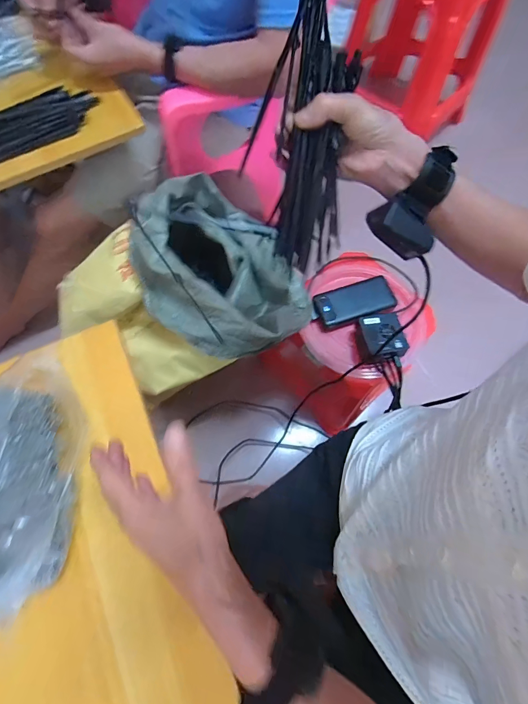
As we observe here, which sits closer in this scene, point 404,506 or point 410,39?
point 404,506

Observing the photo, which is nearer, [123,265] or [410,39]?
[123,265]

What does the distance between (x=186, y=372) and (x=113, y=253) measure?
244 mm

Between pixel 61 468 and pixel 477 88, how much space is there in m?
1.854

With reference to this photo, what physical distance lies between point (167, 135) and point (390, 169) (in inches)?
19.05

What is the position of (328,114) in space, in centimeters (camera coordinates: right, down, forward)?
(5.4, -20.7, 30.1)

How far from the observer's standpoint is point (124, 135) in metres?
0.554

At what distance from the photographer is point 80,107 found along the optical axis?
0.556 metres

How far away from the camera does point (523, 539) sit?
0.212m

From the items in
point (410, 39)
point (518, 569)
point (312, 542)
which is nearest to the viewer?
point (518, 569)

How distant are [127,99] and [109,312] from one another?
14.86 inches

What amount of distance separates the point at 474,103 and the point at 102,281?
166.8 centimetres

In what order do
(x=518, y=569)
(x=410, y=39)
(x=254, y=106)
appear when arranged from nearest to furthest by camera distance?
(x=518, y=569)
(x=254, y=106)
(x=410, y=39)

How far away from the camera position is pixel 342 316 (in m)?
0.695

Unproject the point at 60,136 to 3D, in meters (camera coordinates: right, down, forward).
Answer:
(-0.345, -0.364, 0.562)

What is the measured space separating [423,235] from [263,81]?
446mm

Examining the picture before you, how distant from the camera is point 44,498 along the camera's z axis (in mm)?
356

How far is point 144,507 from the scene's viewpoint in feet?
0.850

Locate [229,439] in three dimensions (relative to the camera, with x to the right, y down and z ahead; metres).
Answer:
(-0.090, 0.208, 0.878)

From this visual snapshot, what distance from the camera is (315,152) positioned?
0.320m

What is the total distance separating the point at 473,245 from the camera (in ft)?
1.188

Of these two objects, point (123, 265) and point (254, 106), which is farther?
point (254, 106)

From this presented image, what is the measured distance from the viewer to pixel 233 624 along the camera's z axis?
0.228 meters
